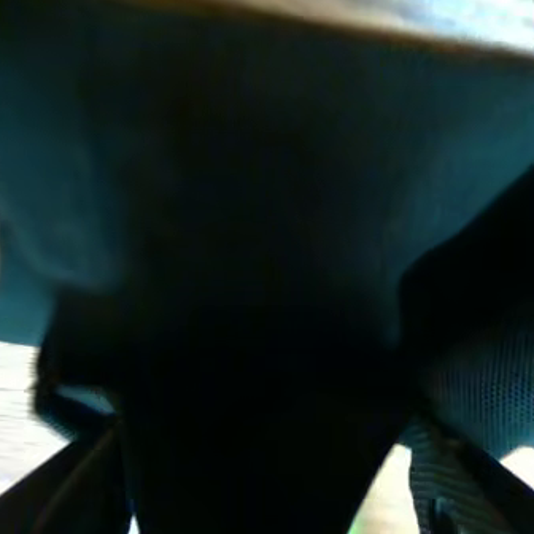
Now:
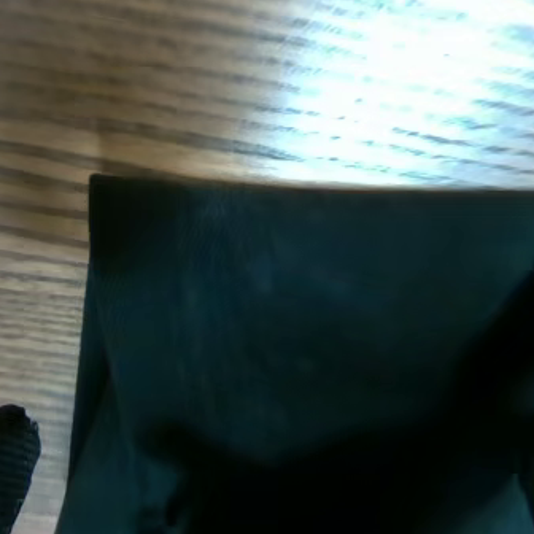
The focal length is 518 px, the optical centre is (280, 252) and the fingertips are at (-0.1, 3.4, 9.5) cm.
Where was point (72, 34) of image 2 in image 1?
out of view
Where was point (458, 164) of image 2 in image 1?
[472, 7]
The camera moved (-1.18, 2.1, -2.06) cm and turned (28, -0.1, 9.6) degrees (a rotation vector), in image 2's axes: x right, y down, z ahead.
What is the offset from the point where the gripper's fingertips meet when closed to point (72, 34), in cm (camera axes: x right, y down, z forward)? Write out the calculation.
Match in image 1: out of view, so can't triangulate
Depth by eye: about 11.4 cm
Right of the camera = (x - centre x) * depth / focal length = (72 - 280) * 11.4 / 518 = -4.6 cm
Down from the camera = (y - centre y) * depth / focal length = (34 - 252) * 11.4 / 518 = -4.8 cm
From the fingertips = (right, down, depth) - fingertips = (-4.6, -4.8, 11.4) - (-0.1, 3.4, 9.5) = (-4.5, -8.2, 1.9) cm
Between the fingers? no
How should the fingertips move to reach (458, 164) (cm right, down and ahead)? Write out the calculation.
Match in image 1: (472, 7)
Lens distortion: small
With the camera's turn undone = (472, 7) rotated by (-28, 0.1, -9.6) degrees = (434, 250)
Disparity in y = 250 - 164 = 86 px
Pixels from centre = 250 - 252 = -2 px
Depth = (focal length * move down - pixels from centre * move ahead) / disparity = (518 * 2.1 - (-2) * (-2.06)) / 86 = (1087.8 - 4.12) / 86 = 1083.68 / 86 = 12.6 cm
Right of the camera = (x - centre x) * depth / focal length = (458 - 280) * 12.6 / 518 = 4.3 cm
Down from the camera = (y - centre y) * depth / focal length = (164 - 252) * 12.6 / 518 = -2.1 cm
From the fingertips = (right, down, depth) - fingertips = (4.3, -2.1, 12.6) - (-0.1, 3.4, 9.5) = (4.4, -5.5, 3.1) cm
Between the fingers? no
